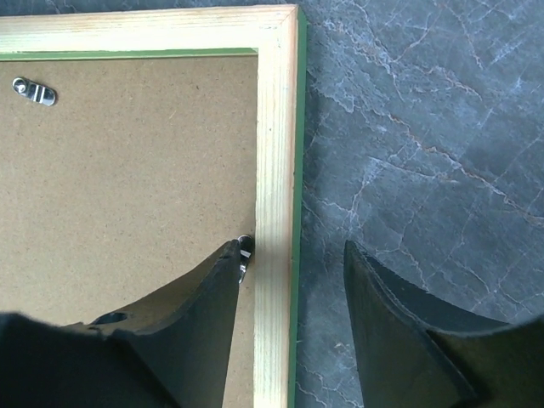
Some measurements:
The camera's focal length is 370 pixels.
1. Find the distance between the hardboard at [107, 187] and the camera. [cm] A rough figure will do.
17
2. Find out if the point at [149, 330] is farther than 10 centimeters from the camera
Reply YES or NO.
NO
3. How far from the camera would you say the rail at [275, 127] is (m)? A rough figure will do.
0.14
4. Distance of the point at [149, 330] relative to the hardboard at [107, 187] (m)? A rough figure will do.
0.12
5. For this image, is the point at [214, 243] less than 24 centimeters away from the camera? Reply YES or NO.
YES
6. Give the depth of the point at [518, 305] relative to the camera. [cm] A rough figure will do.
14
